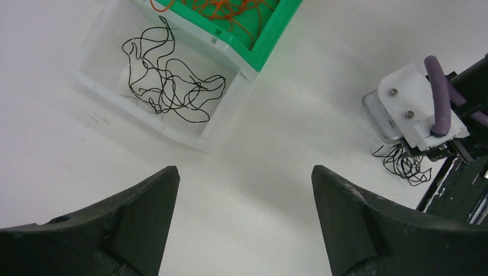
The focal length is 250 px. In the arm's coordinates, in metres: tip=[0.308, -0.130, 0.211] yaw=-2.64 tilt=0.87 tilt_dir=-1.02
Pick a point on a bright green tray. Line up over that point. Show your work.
Bright green tray: pixel (275, 19)
Where the gripper would land: (254, 149)
Offset right in the picture ≈ 0.028 m
Offset up in the picture ≈ 0.161 m
Picture right, in the arm's axes = (cos(yaw), sin(yaw)) = (cos(-2.64), sin(-2.64)) = (-0.877, -0.481)
Picture up, in the arm's axes = (-sin(yaw), cos(yaw)) = (0.481, -0.877)
Move = offset right × picture right + offset up × picture up = 0.028 × (-0.877, -0.481) + 0.161 × (0.481, -0.877) = (0.053, -0.155) m
Goal = tip + move = (0.308, -0.130) + (0.053, -0.155) = (0.361, -0.285) m
Distance to move = √(0.053² + (-0.155)²) = 0.164 m
Lined up already (within 0.02 m)? 0.164 ≥ 0.02, so no
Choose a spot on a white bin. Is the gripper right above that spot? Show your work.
White bin: pixel (128, 16)
Where the gripper would land: (254, 149)
Offset right in the picture ≈ -0.147 m
Offset up in the picture ≈ 0.163 m
Picture right, in the arm's axes = (cos(yaw), sin(yaw)) = (cos(-2.64), sin(-2.64)) = (-0.877, -0.481)
Picture up, in the arm's axes = (-sin(yaw), cos(yaw)) = (0.481, -0.877)
Move = offset right × picture right + offset up × picture up = -0.147 × (-0.877, -0.481) + 0.163 × (0.481, -0.877) = (0.207, -0.072) m
Goal = tip + move = (0.308, -0.130) + (0.207, -0.072) = (0.515, -0.202) m
Distance to move = √(0.207² + (-0.072)²) = 0.219 m
Lined up (within 0.02 m)? 0.219 ≥ 0.02, so no
